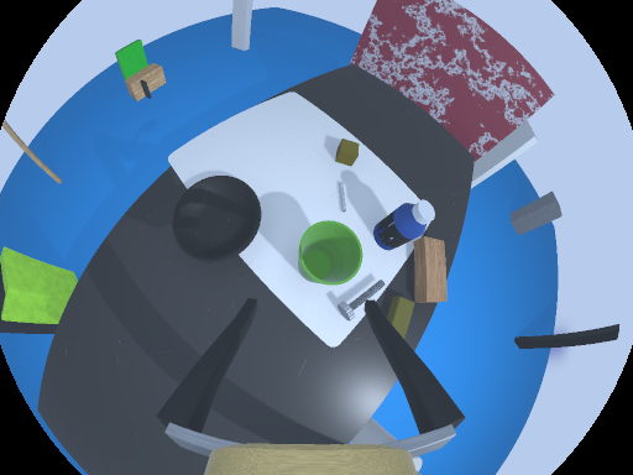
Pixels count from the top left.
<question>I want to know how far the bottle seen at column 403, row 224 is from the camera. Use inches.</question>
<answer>10.3 inches</answer>
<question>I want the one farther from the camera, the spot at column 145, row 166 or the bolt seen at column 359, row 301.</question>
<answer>The spot at column 145, row 166</answer>
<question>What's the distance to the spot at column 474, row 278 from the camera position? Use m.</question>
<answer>1.399 metres</answer>
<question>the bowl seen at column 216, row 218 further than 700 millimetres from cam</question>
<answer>No</answer>
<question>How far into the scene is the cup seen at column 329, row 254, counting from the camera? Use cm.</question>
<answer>29.4 centimetres</answer>
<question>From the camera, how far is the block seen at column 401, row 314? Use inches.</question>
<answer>11.1 inches</answer>
